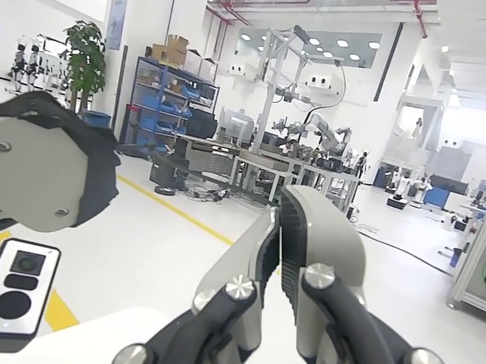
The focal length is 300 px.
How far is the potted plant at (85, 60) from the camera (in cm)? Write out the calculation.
Actual span ≈ 121.1 cm
Opposite edges: (83, 20), (88, 99)
Span in the image = √((88 − 83)² + (99 − 20)²) = 79 px
Depth = focal length × actual span ÷ span in the image = 300 × 121.1 ÷ 79 = 459.9 cm
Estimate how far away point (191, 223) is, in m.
3.068
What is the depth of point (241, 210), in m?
3.949
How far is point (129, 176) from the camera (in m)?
3.989
